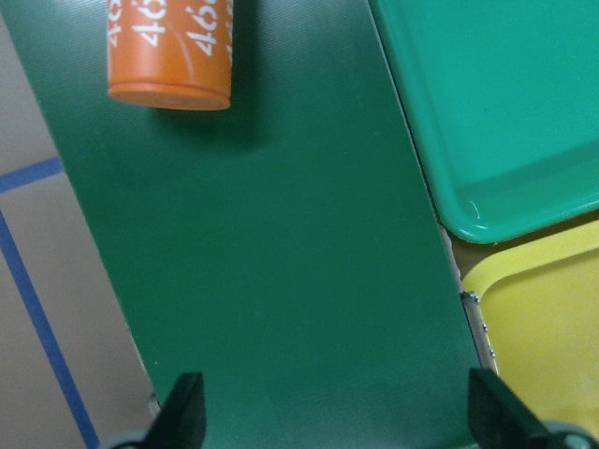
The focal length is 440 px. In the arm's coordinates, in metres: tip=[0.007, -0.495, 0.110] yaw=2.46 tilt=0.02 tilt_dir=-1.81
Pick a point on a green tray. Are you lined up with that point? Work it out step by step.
Green tray: at (498, 77)
Going straight down, the gripper lands at: (328, 340)
Error right in the image ≈ 0.103 m
Error up in the image ≈ 0.131 m
Image right, in the arm's axes = (cos(yaw), sin(yaw)) = (cos(2.46), sin(2.46)) = (-0.777, 0.630)
Image up, in the arm's axes = (-sin(yaw), cos(yaw)) = (-0.630, -0.777)
Move = error right * image right + error up * image up = 0.103 * (-0.777, 0.630) + 0.131 * (-0.630, -0.777) = (-0.163, -0.037) m
Goal = tip + move = (0.007, -0.495) + (-0.163, -0.037) = (-0.156, -0.532) m
Length of the move = sqrt((-0.163)^2 + (-0.037)^2) = 0.167 m
Lined up (within 0.02 m)? 0.167 >= 0.02, so no
